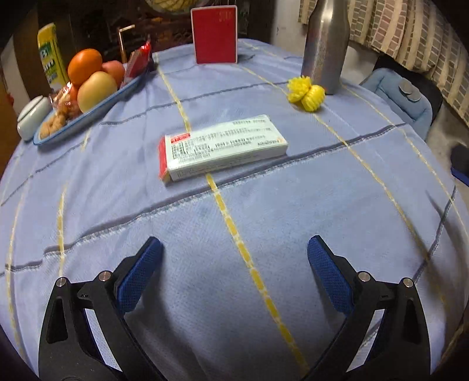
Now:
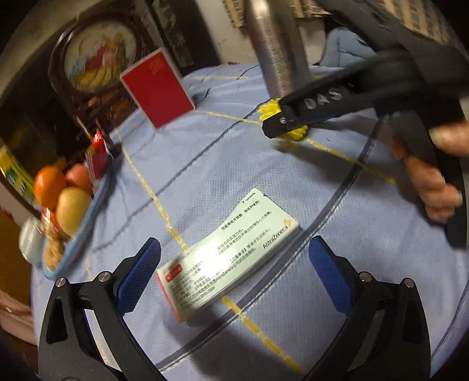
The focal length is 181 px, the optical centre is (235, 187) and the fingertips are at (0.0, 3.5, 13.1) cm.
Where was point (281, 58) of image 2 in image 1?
[323, 55]
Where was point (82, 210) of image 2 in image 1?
[106, 93]
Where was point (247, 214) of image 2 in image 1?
[254, 123]
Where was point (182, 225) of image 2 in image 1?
[197, 121]
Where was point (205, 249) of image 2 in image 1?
[214, 129]
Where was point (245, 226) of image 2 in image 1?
[250, 127]
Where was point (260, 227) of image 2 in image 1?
[260, 133]
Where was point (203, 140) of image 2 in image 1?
[234, 83]
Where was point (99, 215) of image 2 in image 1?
[117, 103]
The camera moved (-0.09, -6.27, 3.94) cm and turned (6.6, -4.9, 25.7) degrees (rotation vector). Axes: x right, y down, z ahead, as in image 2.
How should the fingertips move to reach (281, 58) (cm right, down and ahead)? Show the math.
In image 1: (323, 55)
Lens distortion: too large to triangulate
Estimated depth ≈ 18.0 cm
Right of the camera ≈ 5.9 cm
Down from the camera ≈ -16.3 cm
From the fingertips = (right, down, depth) − fingertips = (5.9, -16.3, 18.0) − (0.0, 3.5, 13.1) = (5.9, -19.8, 4.9) cm
Is that point where the fingertips would close? no
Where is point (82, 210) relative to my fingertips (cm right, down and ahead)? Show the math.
In image 1: (106, 93)
Lens distortion: too large to triangulate
Estimated depth ≈ 20.3 cm
Right of the camera ≈ -23.5 cm
Down from the camera ≈ 3.6 cm
From the fingertips = (right, down, depth) − fingertips = (-23.5, 3.6, 20.3) − (0.0, 3.5, 13.1) = (-23.5, 0.1, 7.2) cm
Is that point where the fingertips would close? no
